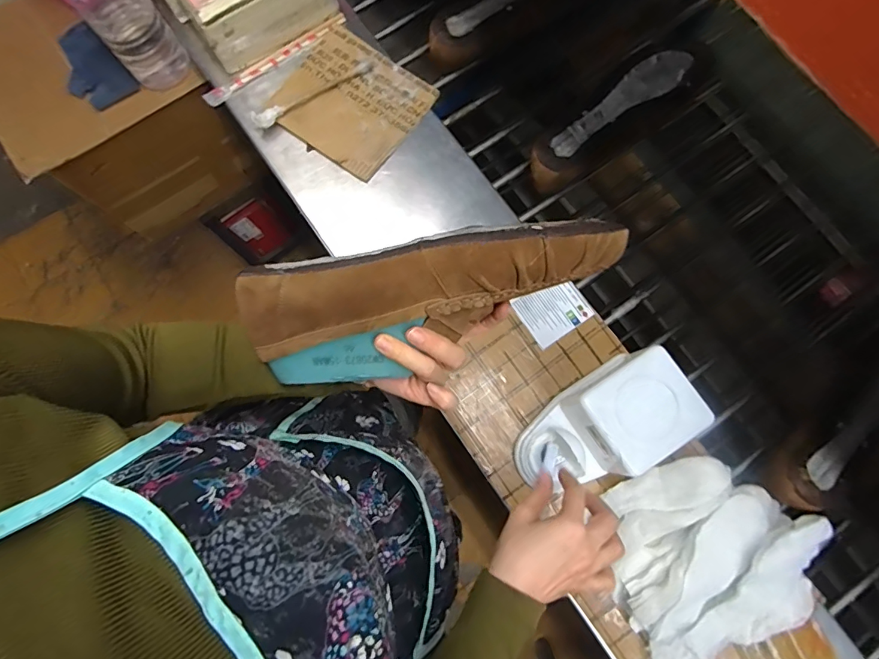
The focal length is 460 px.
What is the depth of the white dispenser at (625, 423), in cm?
50.5
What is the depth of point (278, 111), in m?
0.635
